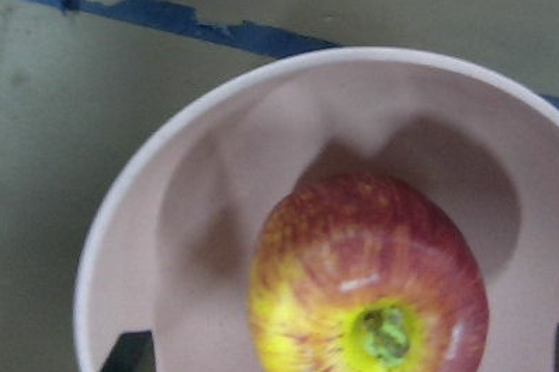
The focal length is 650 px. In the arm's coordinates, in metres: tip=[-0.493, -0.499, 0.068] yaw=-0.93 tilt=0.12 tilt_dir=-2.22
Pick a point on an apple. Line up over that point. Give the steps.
Apple: at (368, 320)
Where the gripper would land: (344, 318)
Error right in the picture ≈ 0.007 m
Error up in the picture ≈ -0.003 m
Picture right, in the arm's axes = (cos(yaw), sin(yaw)) = (cos(-0.93), sin(-0.93)) = (0.598, -0.802)
Picture up, in the arm's axes = (-sin(yaw), cos(yaw)) = (0.802, 0.598)
Move = error right * picture right + error up * picture up = 0.007 * (0.598, -0.802) + (-0.003) * (0.802, 0.598) = (0.002, -0.007) m
New position = tip + move = (-0.493, -0.499) + (0.002, -0.007) = (-0.491, -0.506) m
Distance to move = sqrt(0.002^2 + (-0.007)^2) = 0.007 m
Lined up before moving (within 0.02 m)? 0.007 < 0.02, so yes
